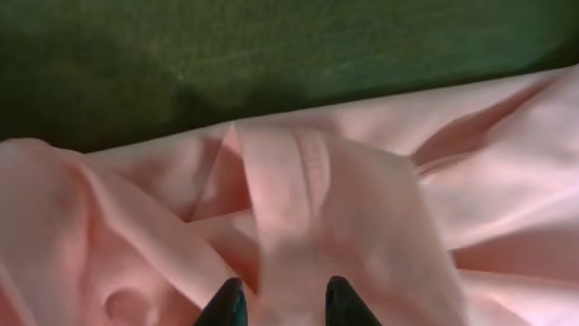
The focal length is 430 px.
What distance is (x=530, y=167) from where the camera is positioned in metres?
0.146

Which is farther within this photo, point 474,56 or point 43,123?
point 474,56

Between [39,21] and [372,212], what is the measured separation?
115 mm

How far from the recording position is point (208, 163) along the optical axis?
136mm

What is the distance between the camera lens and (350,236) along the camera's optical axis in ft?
0.419

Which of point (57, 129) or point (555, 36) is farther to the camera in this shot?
point (555, 36)

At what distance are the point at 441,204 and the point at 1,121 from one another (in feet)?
0.461

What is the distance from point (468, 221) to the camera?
14.6 cm

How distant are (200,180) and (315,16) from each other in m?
0.066

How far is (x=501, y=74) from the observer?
15.7 cm

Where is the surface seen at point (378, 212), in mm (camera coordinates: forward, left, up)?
(129, -26, -15)

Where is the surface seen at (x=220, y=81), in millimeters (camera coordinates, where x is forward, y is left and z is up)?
(138, 22, 26)

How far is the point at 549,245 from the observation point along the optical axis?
0.153 meters

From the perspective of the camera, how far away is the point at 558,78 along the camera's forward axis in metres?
0.155

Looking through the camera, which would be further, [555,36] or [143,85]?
[555,36]

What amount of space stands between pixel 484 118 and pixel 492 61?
0.073ft

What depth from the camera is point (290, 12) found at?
0.140 m

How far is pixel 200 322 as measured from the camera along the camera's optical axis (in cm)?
7.3

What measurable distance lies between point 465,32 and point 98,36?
12.4cm

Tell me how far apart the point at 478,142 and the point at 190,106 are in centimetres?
9.9

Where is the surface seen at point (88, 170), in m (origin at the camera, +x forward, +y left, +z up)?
(0.118, 0.056, -0.002)
